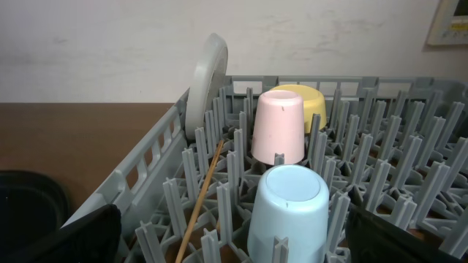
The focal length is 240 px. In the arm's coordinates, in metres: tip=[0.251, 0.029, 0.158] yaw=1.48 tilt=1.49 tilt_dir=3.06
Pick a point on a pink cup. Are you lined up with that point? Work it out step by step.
Pink cup: at (278, 128)
Spot straight below the gripper: below the picture
Gap right in the picture: about 0.053 m
Gap up in the picture: about 0.195 m
Picture right, in the arm's axes = (cos(yaw), sin(yaw)) = (cos(1.48), sin(1.48)) = (0.091, 0.996)
Picture up, in the arm's axes = (-sin(yaw), cos(yaw)) = (-0.996, 0.091)
Move = gap right * picture right + gap up * picture up = 0.053 * (0.091, 0.996) + 0.195 * (-0.996, 0.091) = (-0.189, 0.071) m
Target = tip + move = (0.251, 0.029) + (-0.189, 0.071) = (0.062, 0.100) m
Length of the move = sqrt((-0.189)^2 + 0.071^2) = 0.202 m
Lined up (within 0.02 m)? 0.202 >= 0.02, so no
